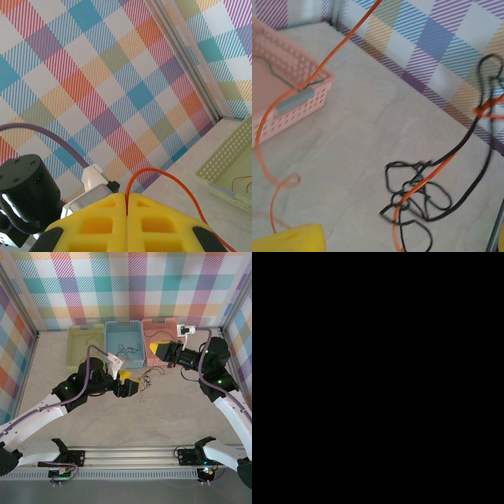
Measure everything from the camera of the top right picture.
In the left-right direction, how far is the pink basket at (x=253, y=131) from the fingers in centimeters? Use a full sentence. The lateral offset of the pink basket at (x=253, y=131) from the gripper fingertips is 23.9 centimeters left.
Approach-axis distance from fingertips to the pink basket at (x=253, y=131), please. Use centimeters. Use a full sentence. The approach depth from the fingertips to the pink basket at (x=253, y=131) is about 26.7 centimeters.
